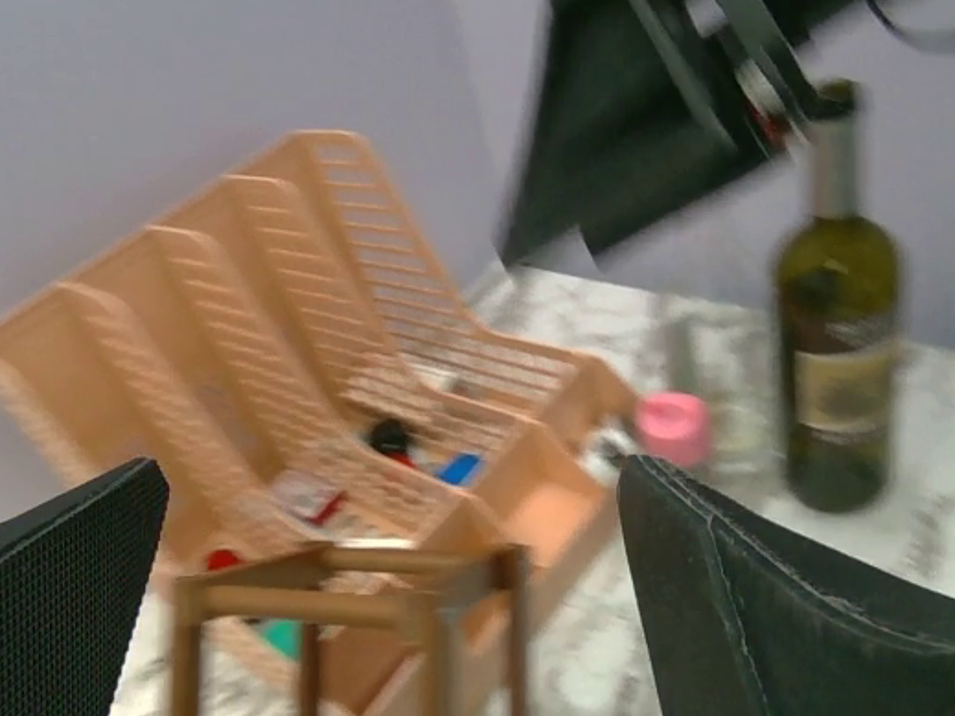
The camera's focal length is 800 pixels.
the bottle at column 841, row 267 left/right of gripper:
right
depth to the bottle at column 841, row 267:
443 millimetres
